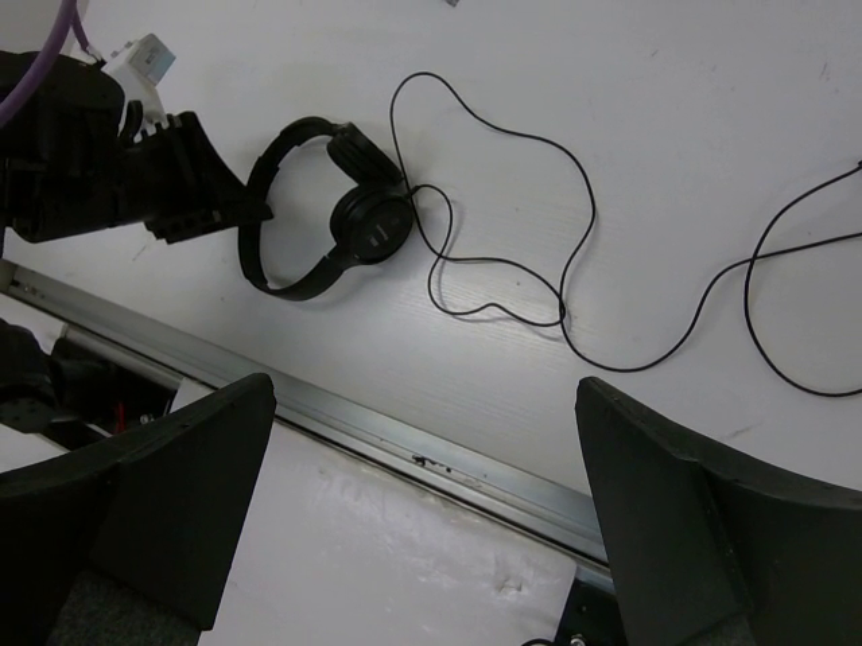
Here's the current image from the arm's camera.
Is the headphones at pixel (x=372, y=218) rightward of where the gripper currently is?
Nope
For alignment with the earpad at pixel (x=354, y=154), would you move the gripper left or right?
left
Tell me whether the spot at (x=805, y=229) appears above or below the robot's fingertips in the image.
Above
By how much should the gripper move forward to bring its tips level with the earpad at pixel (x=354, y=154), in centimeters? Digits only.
29.5
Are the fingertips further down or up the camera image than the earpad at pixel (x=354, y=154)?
Down
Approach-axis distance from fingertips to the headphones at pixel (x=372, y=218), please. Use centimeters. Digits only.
24.7
